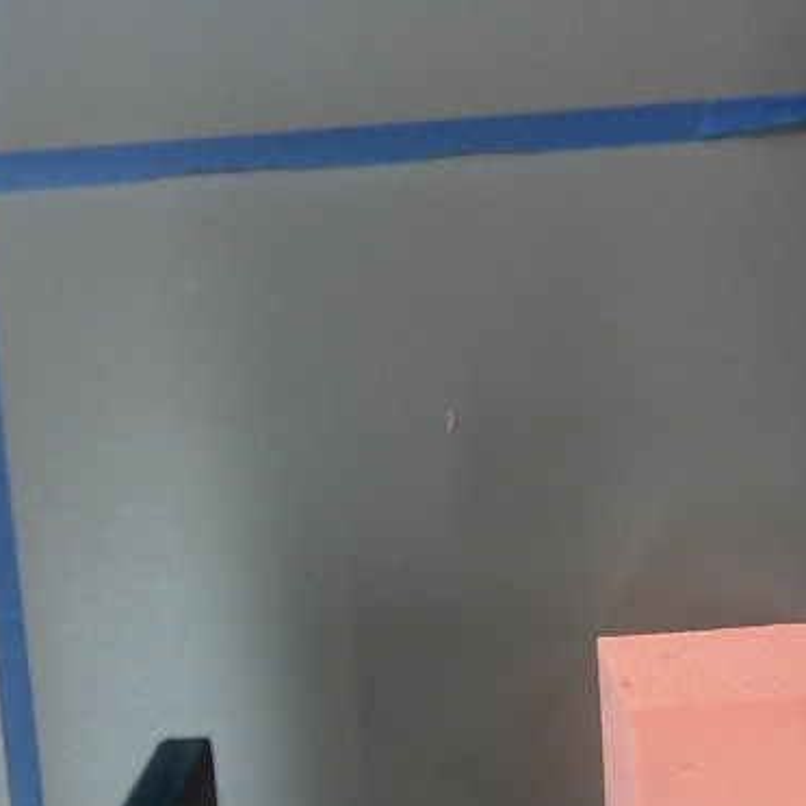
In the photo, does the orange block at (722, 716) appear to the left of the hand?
No.
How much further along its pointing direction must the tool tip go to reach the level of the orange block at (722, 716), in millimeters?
56 millimeters.
